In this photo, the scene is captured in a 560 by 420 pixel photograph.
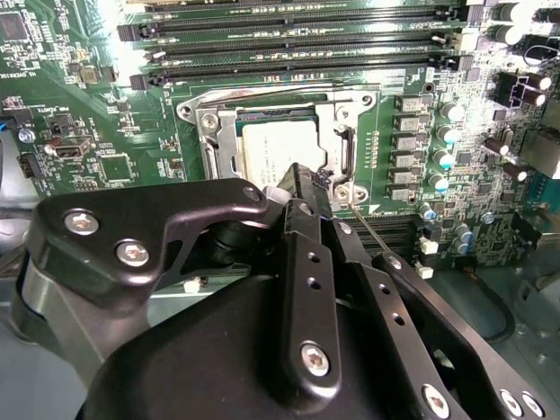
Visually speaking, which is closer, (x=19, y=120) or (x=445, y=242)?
(x=19, y=120)

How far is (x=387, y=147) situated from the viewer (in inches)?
7.77

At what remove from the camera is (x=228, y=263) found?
111mm

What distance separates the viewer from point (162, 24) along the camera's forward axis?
0.526 ft

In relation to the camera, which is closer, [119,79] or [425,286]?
[425,286]

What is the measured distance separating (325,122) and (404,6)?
0.205 ft

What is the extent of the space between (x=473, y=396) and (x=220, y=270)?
7.5 cm

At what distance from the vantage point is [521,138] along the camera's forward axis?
0.645 feet

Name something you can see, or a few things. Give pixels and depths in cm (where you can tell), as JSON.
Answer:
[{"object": "cpu cover", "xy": [347, 151], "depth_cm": 19.2}, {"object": "thin wire lever", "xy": [374, 235]}]

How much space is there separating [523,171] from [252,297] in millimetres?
184

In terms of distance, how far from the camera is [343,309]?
3.60 inches

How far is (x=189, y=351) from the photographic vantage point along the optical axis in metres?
0.06

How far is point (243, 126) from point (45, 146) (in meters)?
0.10

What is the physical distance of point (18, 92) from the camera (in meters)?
0.18

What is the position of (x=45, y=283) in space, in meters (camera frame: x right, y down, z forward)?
(-0.047, 0.015, 0.070)

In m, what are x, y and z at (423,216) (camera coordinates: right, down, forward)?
(0.086, 0.004, 0.213)

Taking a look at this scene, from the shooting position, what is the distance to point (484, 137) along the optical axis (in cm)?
19.6

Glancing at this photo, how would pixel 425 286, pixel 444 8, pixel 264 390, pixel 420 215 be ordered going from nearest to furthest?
pixel 264 390
pixel 425 286
pixel 444 8
pixel 420 215
